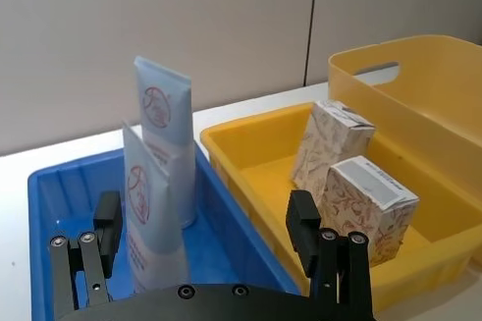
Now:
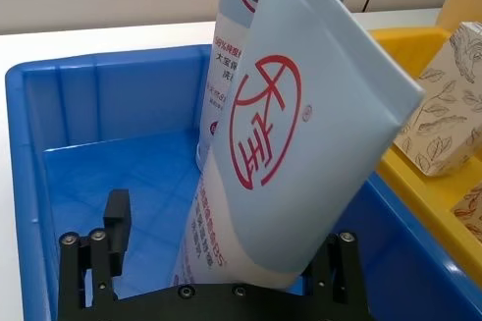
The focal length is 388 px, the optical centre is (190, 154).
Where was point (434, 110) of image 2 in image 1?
[313, 160]
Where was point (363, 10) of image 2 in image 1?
[304, 85]
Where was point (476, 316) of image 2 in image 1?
[277, 281]
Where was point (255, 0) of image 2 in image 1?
[154, 120]
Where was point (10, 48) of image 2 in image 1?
[36, 157]
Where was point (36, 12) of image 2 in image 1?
[52, 131]
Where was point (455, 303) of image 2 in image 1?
[270, 276]
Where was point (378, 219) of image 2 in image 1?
[241, 236]
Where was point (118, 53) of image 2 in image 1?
[94, 155]
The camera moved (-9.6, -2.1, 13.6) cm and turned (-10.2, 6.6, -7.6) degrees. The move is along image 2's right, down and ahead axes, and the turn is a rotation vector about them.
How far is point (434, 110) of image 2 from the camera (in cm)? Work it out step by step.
Match in image 1: (313, 160)
Lens distortion: small
With the camera's turn undone = (313, 160) rotated by (10.2, -6.6, 7.6) degrees = (269, 104)
Parallax in x = 269 - 434 = -165 px
Pixels from centre = 269 - 190 = 79 px
Depth = (focal length × move right - pixels from centre × move ahead) / parallax = (388 × (-9.6) - 79 × 13.6) / (-165) = (-3724.8 - 1074.4) / (-165) = -4799.2 / (-165) = 29.1 cm
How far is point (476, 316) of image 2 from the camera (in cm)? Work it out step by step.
Match in image 1: (277, 281)
Lens distortion: small
With the camera's turn undone = (277, 281) rotated by (10.2, -6.6, 7.6) degrees = (216, 213)
Parallax in x = 216 - 476 = -260 px
Pixels from centre = 216 - 190 = 26 px
Depth = (focal length × move right - pixels from centre × move ahead) / parallax = (388 × (-9.6) - 26 × 13.6) / (-260) = (-3724.8 - 353.6) / (-260) = -4078.4 / (-260) = 15.7 cm
